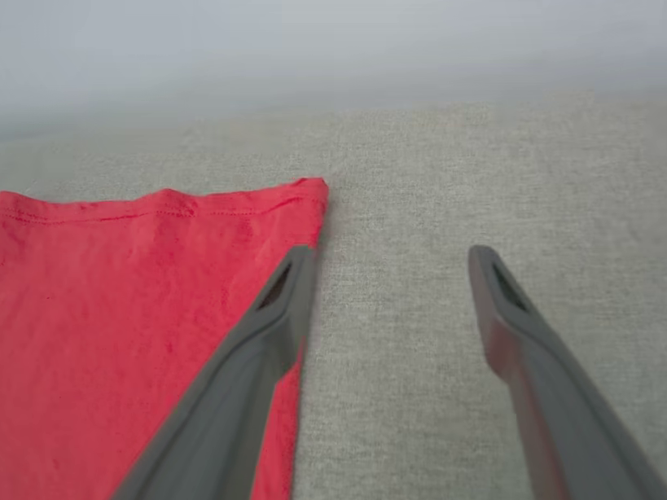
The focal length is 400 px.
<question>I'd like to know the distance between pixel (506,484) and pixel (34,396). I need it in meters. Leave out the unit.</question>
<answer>0.247</answer>
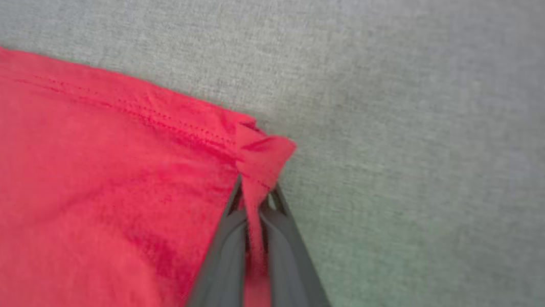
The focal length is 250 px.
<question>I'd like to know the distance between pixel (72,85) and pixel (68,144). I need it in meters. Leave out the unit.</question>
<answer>0.032</answer>
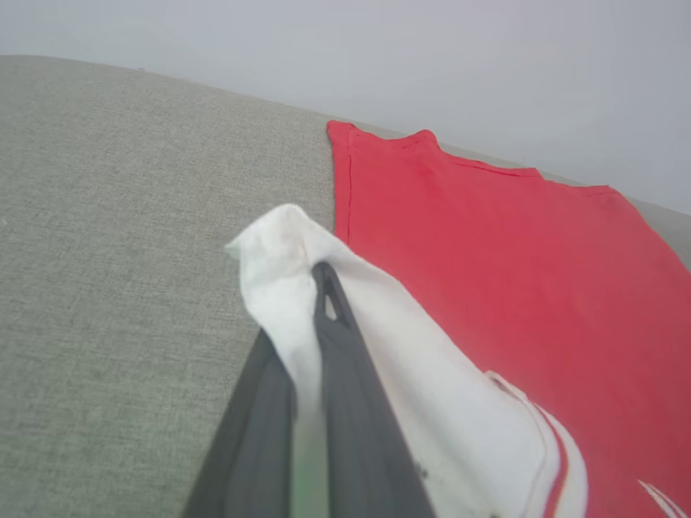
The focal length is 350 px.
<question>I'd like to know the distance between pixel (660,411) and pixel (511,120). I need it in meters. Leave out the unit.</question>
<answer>0.481</answer>
